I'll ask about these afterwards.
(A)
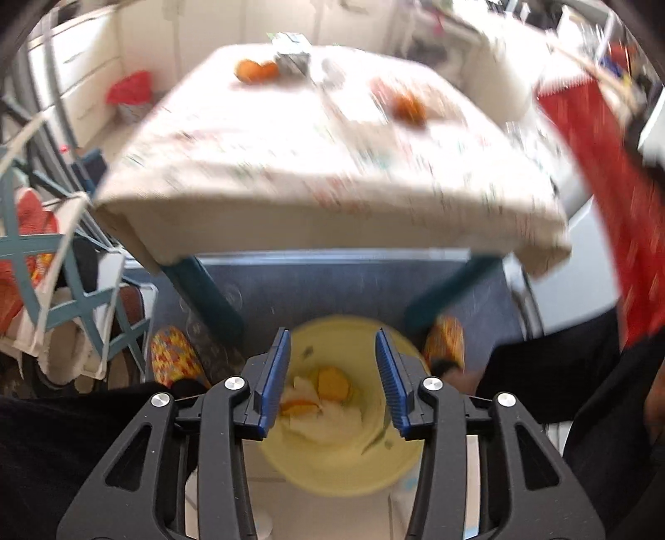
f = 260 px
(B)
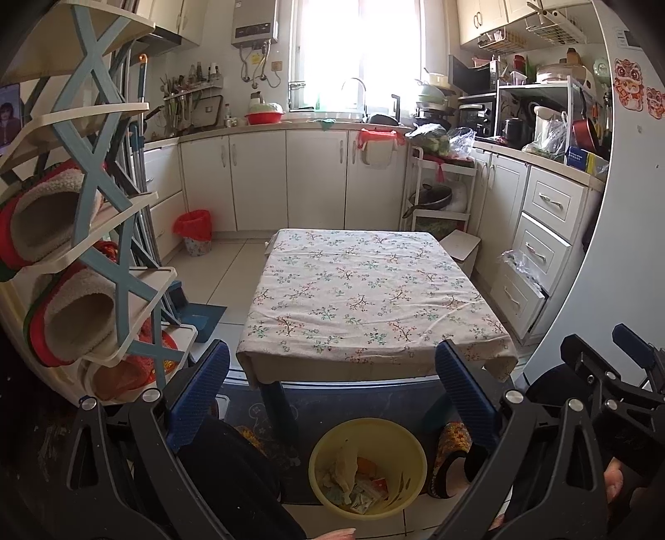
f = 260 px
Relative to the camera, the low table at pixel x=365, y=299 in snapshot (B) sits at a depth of 0.513m.
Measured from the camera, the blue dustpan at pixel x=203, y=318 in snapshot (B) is 0.957m away.
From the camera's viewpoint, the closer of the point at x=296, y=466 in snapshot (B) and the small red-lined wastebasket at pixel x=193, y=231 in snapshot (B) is the point at x=296, y=466 in snapshot (B).
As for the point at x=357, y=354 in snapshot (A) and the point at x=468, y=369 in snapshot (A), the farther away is the point at x=468, y=369 in snapshot (A).
